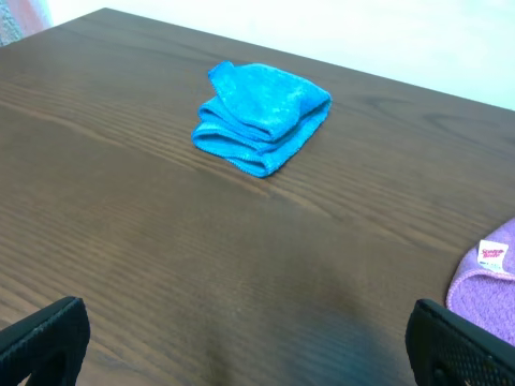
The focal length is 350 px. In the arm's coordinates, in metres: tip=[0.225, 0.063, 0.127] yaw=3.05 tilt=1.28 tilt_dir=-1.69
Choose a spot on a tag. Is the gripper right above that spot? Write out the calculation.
Tag: at (491, 250)
Going straight down, the gripper lands: below the image
Gap right in the image ~ 0.230 m
Gap up in the image ~ 0.142 m
Image right, in the arm's axes = (cos(yaw), sin(yaw)) = (cos(3.05), sin(3.05)) = (-0.996, 0.091)
Image up, in the arm's axes = (-sin(yaw), cos(yaw)) = (-0.091, -0.996)
Move = gap right * image right + gap up * image up = 0.230 * (-0.996, 0.091) + 0.142 * (-0.091, -0.996) = (-0.242, -0.121) m
Goal = tip + move = (0.225, 0.063) + (-0.242, -0.121) = (-0.017, -0.058) m
Distance to move = sqrt((-0.242)**2 + (-0.121)**2) = 0.271 m
Lined up (within 0.02 m)? 0.271 >= 0.02, so no
